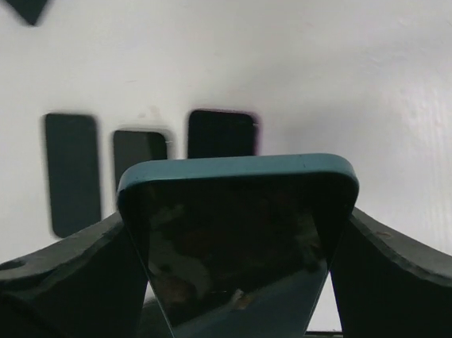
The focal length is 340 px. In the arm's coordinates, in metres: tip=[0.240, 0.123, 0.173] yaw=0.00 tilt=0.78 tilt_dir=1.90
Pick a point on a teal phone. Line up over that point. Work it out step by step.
Teal phone: at (234, 220)
Going straight down, the gripper lands at: (243, 198)
Offset right in the picture ≈ 0.010 m (as if seen from straight overhead; perspective puts the point's pixel left of the landing spot)
Offset up in the picture ≈ 0.005 m (as if seen from straight overhead; perspective puts the point's pixel below the landing spot)
Picture right, in the arm's axes = (cos(yaw), sin(yaw)) = (cos(0.00), sin(0.00)) = (1.000, 0.000)
Picture up, in the arm's axes = (-sin(yaw), cos(yaw)) = (0.000, 1.000)
Move = offset right · picture right + offset up · picture up = 0.010 · (1.000, 0.000) + 0.005 · (0.000, 1.000) = (0.010, 0.005) m
Goal = tip + move = (0.240, 0.123) + (0.010, 0.005) = (0.250, 0.128) m
Length of the move = √(0.010² + 0.005²) = 0.011 m
Already lined up (within 0.02 m)? 0.011 < 0.02, so yes
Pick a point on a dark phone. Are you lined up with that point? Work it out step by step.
Dark phone: at (139, 146)
Going straight down, the gripper lands at: (243, 198)
Offset right in the picture ≈ -0.164 m
Offset up in the picture ≈ -0.001 m
Picture right, in the arm's axes = (cos(yaw), sin(yaw)) = (cos(0.00), sin(0.00)) = (1.000, 0.000)
Picture up, in the arm's axes = (-sin(yaw), cos(yaw)) = (0.000, 1.000)
Move = offset right · picture right + offset up · picture up = -0.164 · (1.000, 0.000) + (-0.001) · (0.000, 1.000) = (-0.164, -0.001) m
Goal = tip + move = (0.240, 0.123) + (-0.164, -0.001) = (0.076, 0.122) m
Length of the move = √((-0.164)² + (-0.001)²) = 0.164 m
Lined up (within 0.02 m)? 0.164 ≥ 0.02, so no
